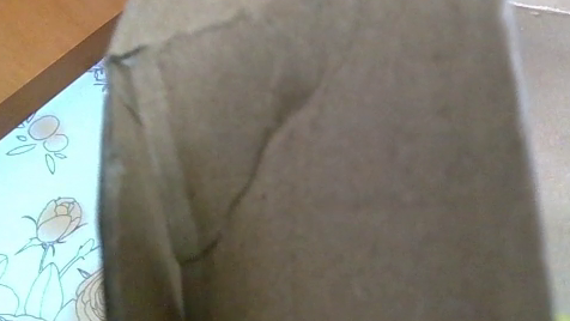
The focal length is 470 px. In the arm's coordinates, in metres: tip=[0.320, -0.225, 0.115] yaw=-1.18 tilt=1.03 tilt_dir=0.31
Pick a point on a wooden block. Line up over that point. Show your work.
Wooden block: pixel (30, 6)
Where the gripper would land: (337, 297)
Error right in the picture: about -0.131 m
Error up in the picture: about 0.141 m
Picture right, in the arm's axes = (cos(yaw), sin(yaw)) = (cos(-1.18), sin(-1.18)) = (0.381, -0.925)
Picture up, in the arm's axes = (-sin(yaw), cos(yaw)) = (0.925, 0.381)
Move = error right * picture right + error up * picture up = -0.131 * (0.381, -0.925) + 0.141 * (0.925, 0.381) = (0.081, 0.175) m
Target = tip + move = (0.320, -0.225) + (0.081, 0.175) = (0.401, -0.050) m
Length of the move = sqrt(0.081^2 + 0.175^2) = 0.193 m
Already lined up (within 0.02 m)? 0.193 >= 0.02, so no
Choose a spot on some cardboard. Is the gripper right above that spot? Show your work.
Cardboard: pixel (320, 220)
Where the gripper would land: (337, 297)
Error right in the picture: about -0.010 m
Error up in the picture: about -0.008 m, ignoring height (the point only appears above the landing spot because of the viewpoint)
Picture right, in the arm's axes = (cos(yaw), sin(yaw)) = (cos(-1.18), sin(-1.18)) = (0.381, -0.925)
Picture up, in the arm's axes = (-sin(yaw), cos(yaw)) = (0.925, 0.381)
Move = error right * picture right + error up * picture up = -0.010 * (0.381, -0.925) + (-0.008) * (0.925, 0.381) = (-0.011, 0.006) m
Target = tip + move = (0.320, -0.225) + (-0.011, 0.006) = (0.309, -0.219) m
Length of the move = sqrt((-0.011)^2 + 0.006^2) = 0.013 m
Lined up (within 0.02 m)? 0.013 < 0.02, so yes
